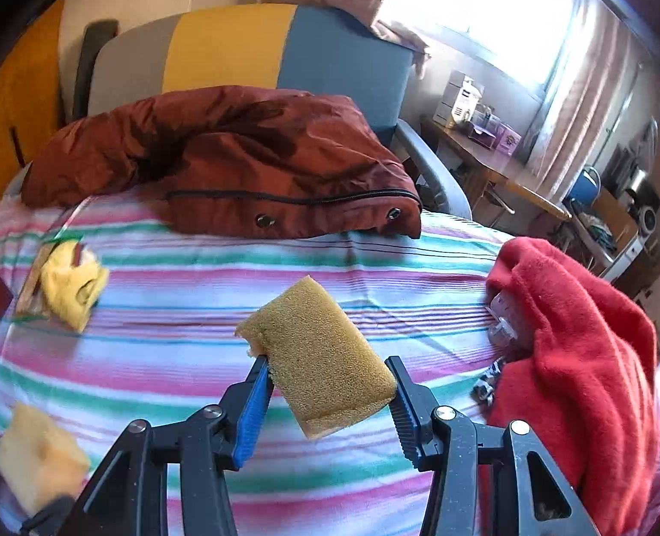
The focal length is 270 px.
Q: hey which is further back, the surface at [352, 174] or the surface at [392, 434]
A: Farther: the surface at [352, 174]
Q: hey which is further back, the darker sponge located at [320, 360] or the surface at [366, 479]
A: Farther: the surface at [366, 479]
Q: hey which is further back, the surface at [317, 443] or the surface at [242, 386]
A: Farther: the surface at [317, 443]
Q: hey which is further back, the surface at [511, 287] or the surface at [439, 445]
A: Farther: the surface at [511, 287]
